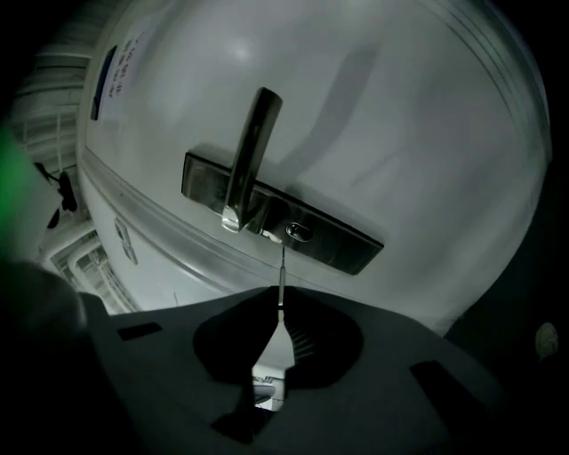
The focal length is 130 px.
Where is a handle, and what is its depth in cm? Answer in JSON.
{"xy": [251, 159], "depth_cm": 10.0}
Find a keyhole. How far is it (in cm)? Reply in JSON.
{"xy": [299, 231], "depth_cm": 18.2}
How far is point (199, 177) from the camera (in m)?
0.172
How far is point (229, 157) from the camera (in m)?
0.163
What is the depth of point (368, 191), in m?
0.151
